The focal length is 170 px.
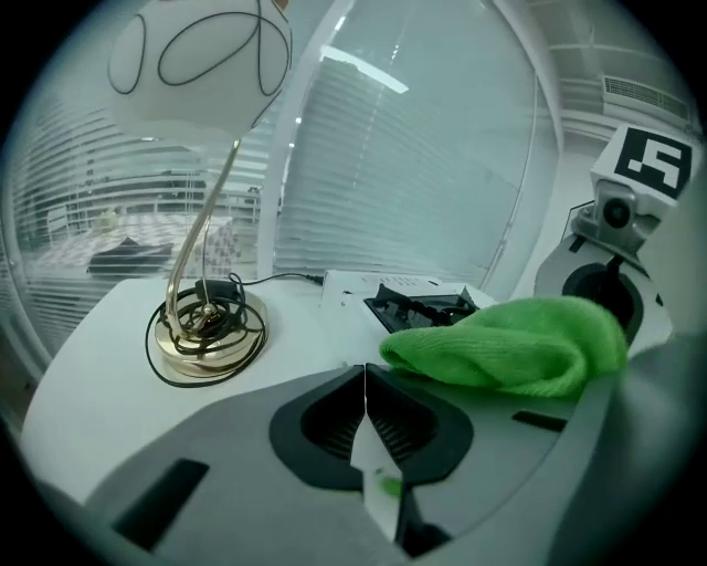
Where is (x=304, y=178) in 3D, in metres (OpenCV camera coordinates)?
(-0.111, -0.220, 0.307)

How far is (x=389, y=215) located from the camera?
431 millimetres

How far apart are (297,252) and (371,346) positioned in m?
0.307

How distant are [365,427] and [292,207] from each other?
0.393 m

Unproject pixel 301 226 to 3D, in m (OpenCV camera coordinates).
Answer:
(-0.128, -0.130, 0.355)

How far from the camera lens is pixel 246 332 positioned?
0.623 ft

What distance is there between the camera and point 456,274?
0.715 metres

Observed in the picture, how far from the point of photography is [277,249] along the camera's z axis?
1.164 ft

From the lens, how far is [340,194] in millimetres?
354

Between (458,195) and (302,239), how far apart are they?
0.539m

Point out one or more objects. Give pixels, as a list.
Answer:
- cloth (508, 344)
- stove (411, 301)

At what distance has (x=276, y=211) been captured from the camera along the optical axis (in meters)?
0.288

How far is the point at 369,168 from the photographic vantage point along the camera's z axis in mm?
347

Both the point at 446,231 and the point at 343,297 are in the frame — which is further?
the point at 446,231

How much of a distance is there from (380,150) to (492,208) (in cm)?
62.5

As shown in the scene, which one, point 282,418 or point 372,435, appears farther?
point 372,435

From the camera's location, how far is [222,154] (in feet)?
0.703
